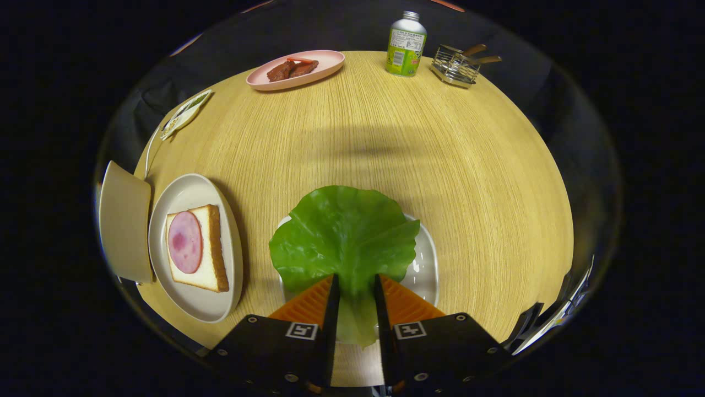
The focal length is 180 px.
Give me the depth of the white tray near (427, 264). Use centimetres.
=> Approximately 15 centimetres.
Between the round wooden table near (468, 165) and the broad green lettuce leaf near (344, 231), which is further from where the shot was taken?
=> I'd go with the round wooden table.
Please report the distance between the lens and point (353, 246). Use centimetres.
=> Depth: 14 centimetres.
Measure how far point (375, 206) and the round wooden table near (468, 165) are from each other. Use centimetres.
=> About 13 centimetres.
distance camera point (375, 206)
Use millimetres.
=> Roughly 150 millimetres from the viewpoint.
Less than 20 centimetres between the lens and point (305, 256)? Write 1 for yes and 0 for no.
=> 1
